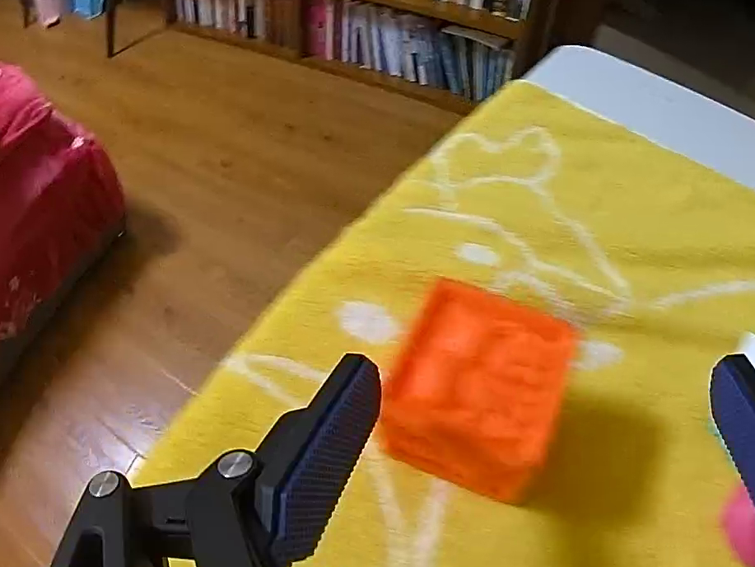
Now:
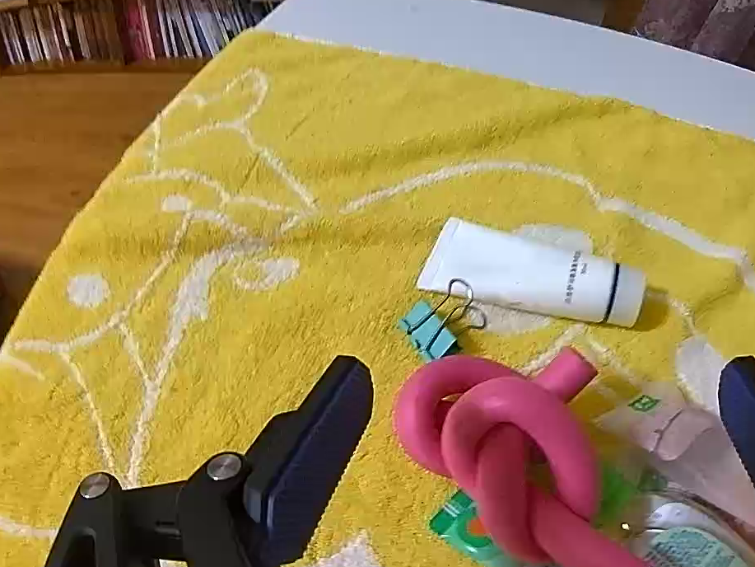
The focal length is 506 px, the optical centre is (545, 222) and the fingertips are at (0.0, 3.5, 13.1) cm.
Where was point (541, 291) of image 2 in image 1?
out of view
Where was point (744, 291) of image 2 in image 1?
out of view
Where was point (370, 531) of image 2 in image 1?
out of view
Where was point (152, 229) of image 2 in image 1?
[454, 275]
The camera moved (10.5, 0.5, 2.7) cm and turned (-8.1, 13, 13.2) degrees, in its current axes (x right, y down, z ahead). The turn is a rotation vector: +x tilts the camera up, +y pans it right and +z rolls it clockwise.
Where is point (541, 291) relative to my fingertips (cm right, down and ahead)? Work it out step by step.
Match in image 1: out of view, so can't triangulate
Estimated depth ≈ 22.1 cm
Right of the camera = (x − centre x) × depth / focal length = (541 − 545) × 22.1 / 506 = -0.2 cm
Down from the camera = (y − centre y) × depth / focal length = (291 − 222) × 22.1 / 506 = 3.0 cm
From the fingertips = (right, down, depth) − fingertips = (-0.2, 3.0, 22.1) − (0.0, 3.5, 13.1) = (-0.2, -0.5, 9.0) cm
Between the fingers? no
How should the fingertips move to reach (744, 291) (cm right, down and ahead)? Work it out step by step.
Match in image 1: out of view, so can't triangulate
Estimated depth ≈ 27.0 cm
Right of the camera ≈ 11.3 cm
Down from the camera ≈ 3.9 cm
From the fingertips = (right, down, depth) − fingertips = (11.3, 3.9, 27.0) − (0.0, 3.5, 13.1) = (11.3, 0.4, 13.9) cm
Between the fingers? no
